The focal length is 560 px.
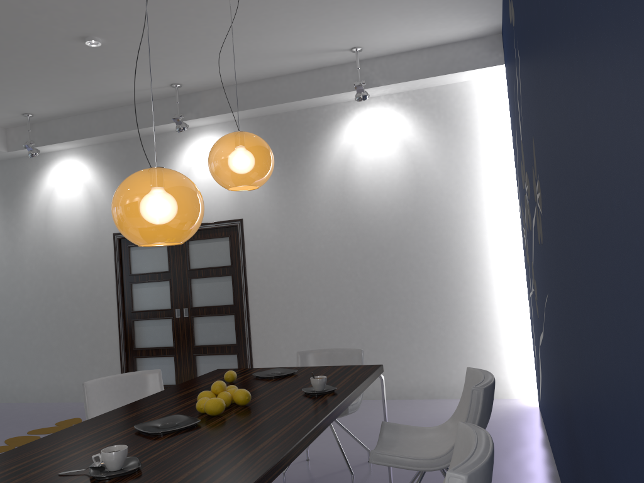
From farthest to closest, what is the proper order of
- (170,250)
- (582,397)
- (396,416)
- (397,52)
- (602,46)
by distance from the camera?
(170,250), (397,52), (396,416), (582,397), (602,46)

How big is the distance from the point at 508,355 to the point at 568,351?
3.38 metres

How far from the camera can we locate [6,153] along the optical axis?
7108 mm

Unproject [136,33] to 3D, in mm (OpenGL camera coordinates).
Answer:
(-1567, 1753, -4703)

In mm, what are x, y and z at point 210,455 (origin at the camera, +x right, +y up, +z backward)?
(-375, -719, -1873)

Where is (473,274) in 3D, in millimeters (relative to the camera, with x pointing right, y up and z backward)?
(1518, -331, -5597)

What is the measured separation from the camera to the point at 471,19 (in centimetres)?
495

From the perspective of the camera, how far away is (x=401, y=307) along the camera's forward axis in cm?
580

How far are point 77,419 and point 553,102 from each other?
585 cm

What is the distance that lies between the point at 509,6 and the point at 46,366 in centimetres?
665

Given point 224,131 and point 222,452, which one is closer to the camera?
point 222,452

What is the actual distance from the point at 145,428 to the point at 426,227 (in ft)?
13.2

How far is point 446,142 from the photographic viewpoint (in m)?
5.72

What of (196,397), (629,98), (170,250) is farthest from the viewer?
(170,250)

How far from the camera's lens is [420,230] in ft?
18.9

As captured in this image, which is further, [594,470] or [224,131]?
[224,131]

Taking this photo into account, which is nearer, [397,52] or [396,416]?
[396,416]

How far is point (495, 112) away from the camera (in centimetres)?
558

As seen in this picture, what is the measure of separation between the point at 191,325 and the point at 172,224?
4.67 metres

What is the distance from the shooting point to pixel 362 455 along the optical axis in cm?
414

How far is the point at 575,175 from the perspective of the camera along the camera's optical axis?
166cm

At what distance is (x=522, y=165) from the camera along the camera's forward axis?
4050 mm

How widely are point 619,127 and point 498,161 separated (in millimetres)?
4687
